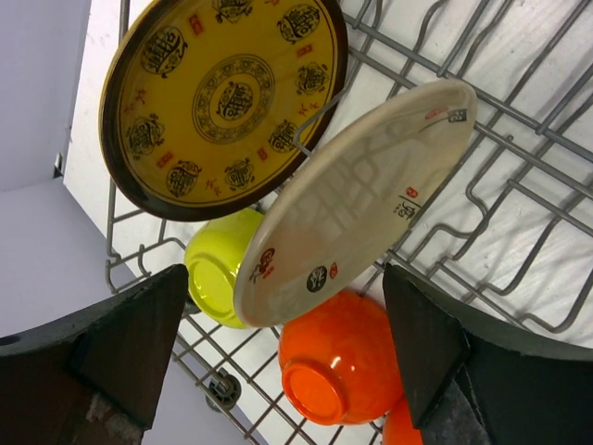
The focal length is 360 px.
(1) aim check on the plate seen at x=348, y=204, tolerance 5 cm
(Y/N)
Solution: Y
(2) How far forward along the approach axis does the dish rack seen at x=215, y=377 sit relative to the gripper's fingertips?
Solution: Roughly 3.3 cm ahead of the tips.
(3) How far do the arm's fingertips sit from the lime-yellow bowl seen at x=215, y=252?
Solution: Looks like 15.0 cm.
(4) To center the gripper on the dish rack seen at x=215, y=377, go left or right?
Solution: For the dish rack seen at x=215, y=377, it's left.
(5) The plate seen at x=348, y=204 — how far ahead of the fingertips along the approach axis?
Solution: 4.9 cm ahead.
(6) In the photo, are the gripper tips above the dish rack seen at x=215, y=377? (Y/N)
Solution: Y.
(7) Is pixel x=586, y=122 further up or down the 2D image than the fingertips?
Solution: Pixel x=586, y=122 is further up in the 2D image.
